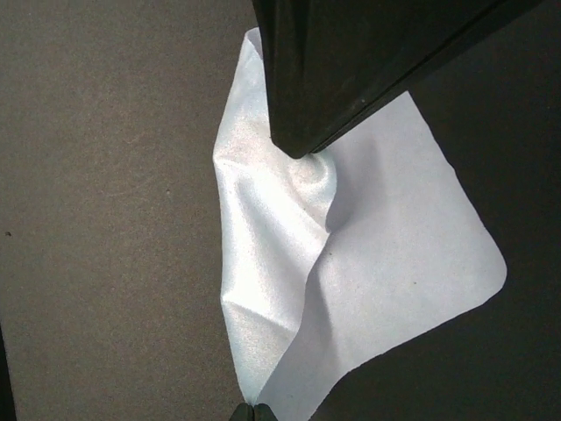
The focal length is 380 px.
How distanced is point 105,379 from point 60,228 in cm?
6.7

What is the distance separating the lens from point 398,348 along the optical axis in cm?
15.3

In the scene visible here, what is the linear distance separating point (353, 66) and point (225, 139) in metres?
0.085

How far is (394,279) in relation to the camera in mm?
152

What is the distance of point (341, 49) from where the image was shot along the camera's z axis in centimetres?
7.0

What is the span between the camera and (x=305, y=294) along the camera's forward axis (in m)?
0.142

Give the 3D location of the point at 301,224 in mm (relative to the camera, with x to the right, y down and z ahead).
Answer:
(7, 5, 143)

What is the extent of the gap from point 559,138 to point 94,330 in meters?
0.201

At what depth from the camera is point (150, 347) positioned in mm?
154

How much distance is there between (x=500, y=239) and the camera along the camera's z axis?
0.503 ft

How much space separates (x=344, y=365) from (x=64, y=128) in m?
0.152

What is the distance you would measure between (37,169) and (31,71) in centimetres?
4.3

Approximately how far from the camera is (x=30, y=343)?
0.155m

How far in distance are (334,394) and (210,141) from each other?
113 millimetres

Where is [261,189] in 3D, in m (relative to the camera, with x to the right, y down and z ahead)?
(-0.007, -0.008, 0.143)

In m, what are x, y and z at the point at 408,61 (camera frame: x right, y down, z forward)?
(0.019, -0.022, 0.059)

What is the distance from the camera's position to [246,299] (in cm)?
13.1

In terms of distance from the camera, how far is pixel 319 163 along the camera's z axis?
14.2cm
